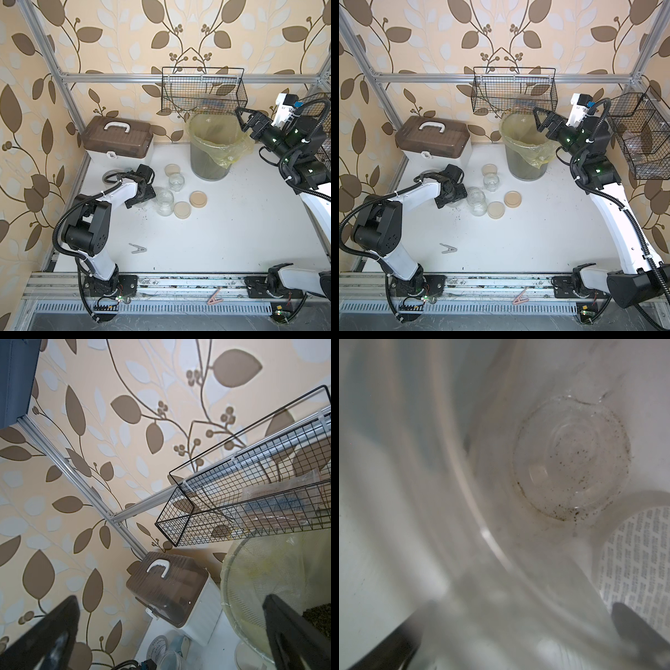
Q1. hand lined up w/ the silver-white dotted lid near 659,560 to within 4 cm?
A. No B. Yes
A1. A

Q2. what's the forward distance to the silver-white dotted lid near 659,560 from the fingertips along the gripper's axis
A. 2 cm B. 4 cm C. 8 cm
A2. B

